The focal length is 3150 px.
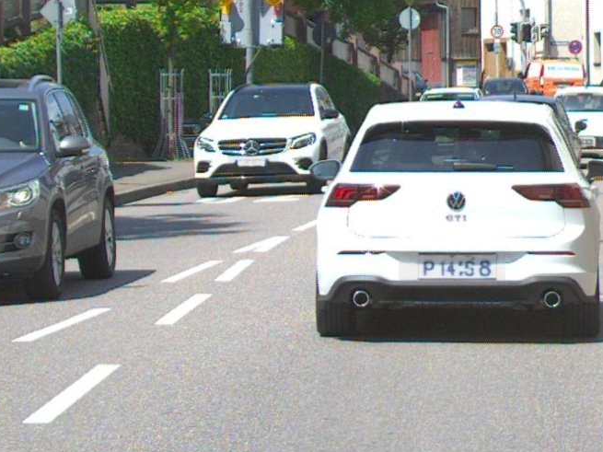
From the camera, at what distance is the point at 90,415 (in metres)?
14.8

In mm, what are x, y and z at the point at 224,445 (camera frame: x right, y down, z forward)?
(-329, 928, 13499)

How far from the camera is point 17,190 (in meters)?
23.2

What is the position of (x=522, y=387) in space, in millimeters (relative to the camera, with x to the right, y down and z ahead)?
(1135, 822, 16183)

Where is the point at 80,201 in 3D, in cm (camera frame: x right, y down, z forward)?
(-162, -18, 2331)

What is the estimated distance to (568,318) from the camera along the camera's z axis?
1869cm

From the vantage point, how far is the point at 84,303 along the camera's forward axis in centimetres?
2284

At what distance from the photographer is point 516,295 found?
1830 cm

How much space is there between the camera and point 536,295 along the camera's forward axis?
1824 cm

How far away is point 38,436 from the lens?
13972 mm

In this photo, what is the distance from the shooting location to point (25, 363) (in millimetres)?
17562

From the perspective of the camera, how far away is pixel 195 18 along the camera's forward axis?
6019 cm
